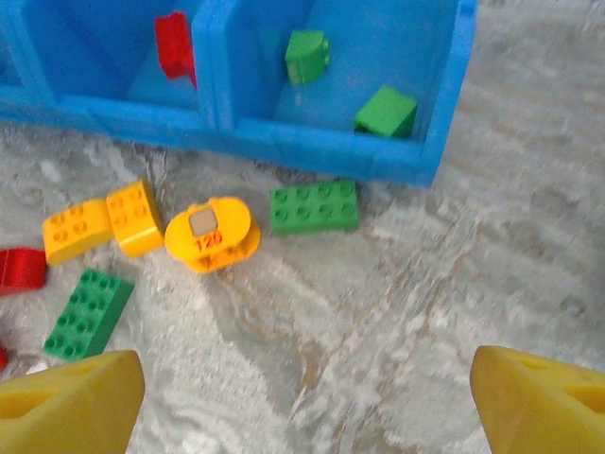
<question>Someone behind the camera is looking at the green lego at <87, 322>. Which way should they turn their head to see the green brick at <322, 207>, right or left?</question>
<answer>Right.</answer>
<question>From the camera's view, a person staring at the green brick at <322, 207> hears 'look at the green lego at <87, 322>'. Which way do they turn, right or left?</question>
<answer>Left.</answer>
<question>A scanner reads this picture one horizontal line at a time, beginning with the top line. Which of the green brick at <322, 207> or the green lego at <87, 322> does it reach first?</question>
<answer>The green brick.</answer>
